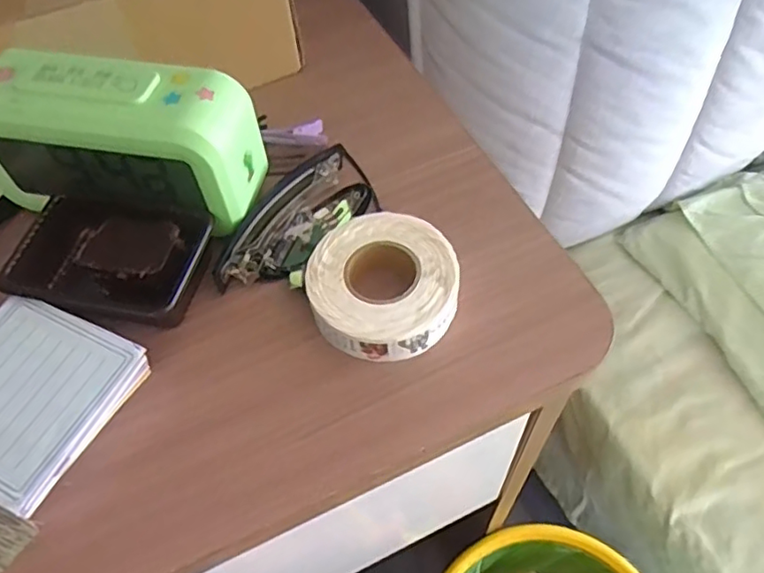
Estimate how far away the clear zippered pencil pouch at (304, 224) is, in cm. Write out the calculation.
Edges: (215, 281), (362, 170)
Real size ≈ 9.5 cm
Apparent size = sqrt((362 - 215)^2 + (281 - 170)^2) = 184 px
Focal length ≈ 600 px
Depth = focal length * real size / apparent size = 600 * 9.5 / 184 = 31.0 cm
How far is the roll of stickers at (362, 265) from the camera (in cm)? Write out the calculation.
Edges: (303, 284), (459, 284)
Real size ≈ 7.3 cm
Apparent size = 459 - 303 = 156 px
Depth = focal length * real size / apparent size = 600 * 7.3 / 156 = 28.1 cm
